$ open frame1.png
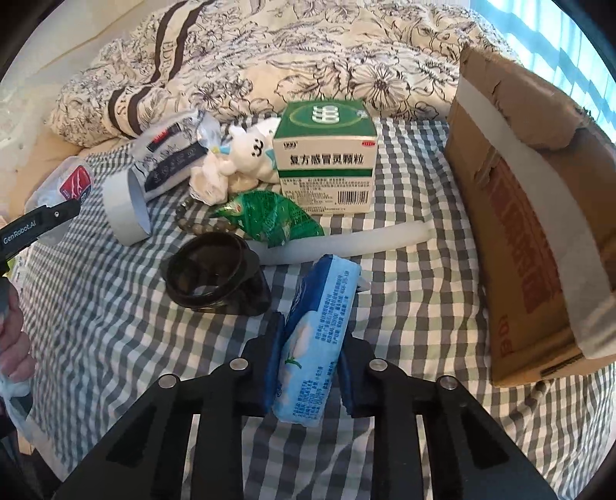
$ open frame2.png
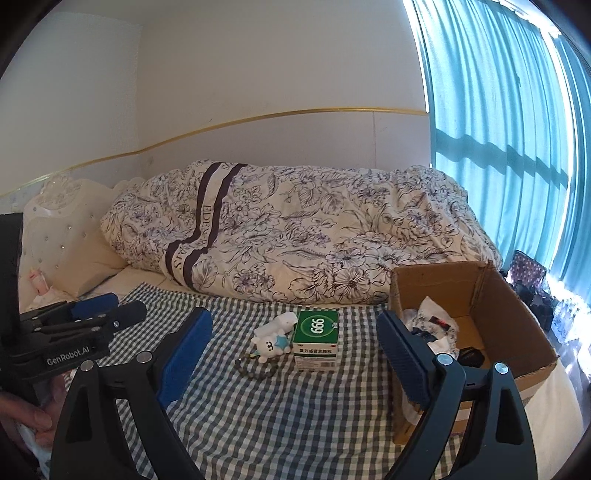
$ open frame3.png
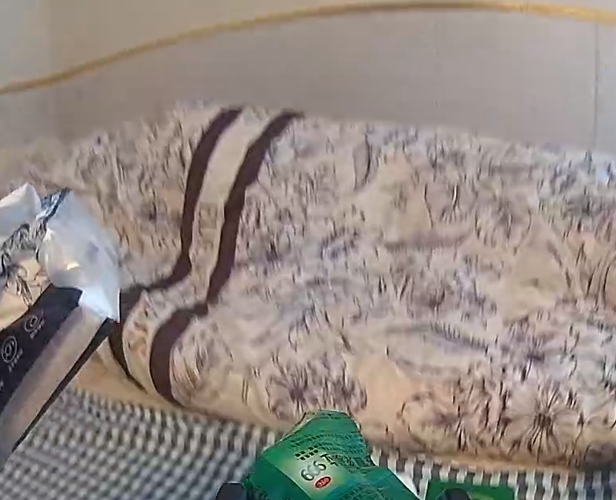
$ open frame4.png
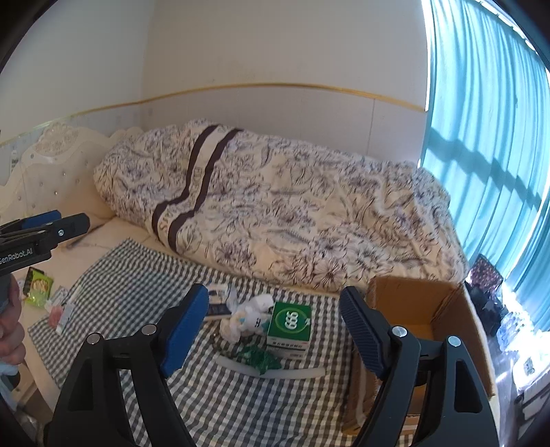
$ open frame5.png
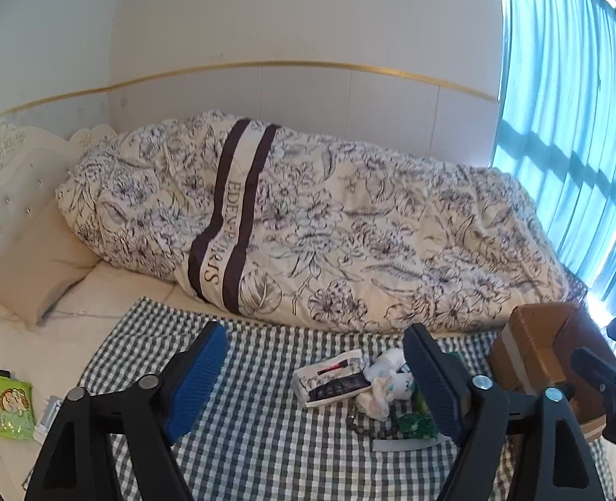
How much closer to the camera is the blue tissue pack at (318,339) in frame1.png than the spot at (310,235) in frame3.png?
28 in
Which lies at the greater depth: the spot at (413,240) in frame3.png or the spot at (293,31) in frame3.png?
The spot at (293,31) in frame3.png
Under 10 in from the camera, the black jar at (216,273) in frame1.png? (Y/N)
Y
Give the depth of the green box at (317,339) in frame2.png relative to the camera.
About 14 in
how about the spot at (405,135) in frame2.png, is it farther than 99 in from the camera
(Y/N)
N
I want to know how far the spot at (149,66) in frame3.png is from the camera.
About 57 in
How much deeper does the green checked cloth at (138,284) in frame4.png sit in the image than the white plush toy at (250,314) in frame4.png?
About 4 in
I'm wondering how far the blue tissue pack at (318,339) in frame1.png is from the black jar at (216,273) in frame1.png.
About 5 in
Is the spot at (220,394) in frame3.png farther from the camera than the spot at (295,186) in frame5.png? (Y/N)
N
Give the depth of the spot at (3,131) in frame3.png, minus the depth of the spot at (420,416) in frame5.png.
43 in
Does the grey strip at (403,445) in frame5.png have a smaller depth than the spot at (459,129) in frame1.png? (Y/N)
N
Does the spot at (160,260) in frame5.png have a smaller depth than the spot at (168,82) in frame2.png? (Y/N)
Y
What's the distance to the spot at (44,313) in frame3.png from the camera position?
About 6 in
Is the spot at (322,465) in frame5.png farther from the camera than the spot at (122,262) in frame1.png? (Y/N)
Y
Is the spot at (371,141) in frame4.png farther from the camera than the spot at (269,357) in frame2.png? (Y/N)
Y
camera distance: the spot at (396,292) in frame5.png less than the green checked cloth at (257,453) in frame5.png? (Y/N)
N
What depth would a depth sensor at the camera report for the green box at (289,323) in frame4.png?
About 14 in
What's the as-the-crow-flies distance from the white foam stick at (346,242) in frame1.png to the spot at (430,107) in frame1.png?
About 10 in
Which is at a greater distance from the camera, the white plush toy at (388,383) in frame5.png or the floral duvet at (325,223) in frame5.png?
The floral duvet
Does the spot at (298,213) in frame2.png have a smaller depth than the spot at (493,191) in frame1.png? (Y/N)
N
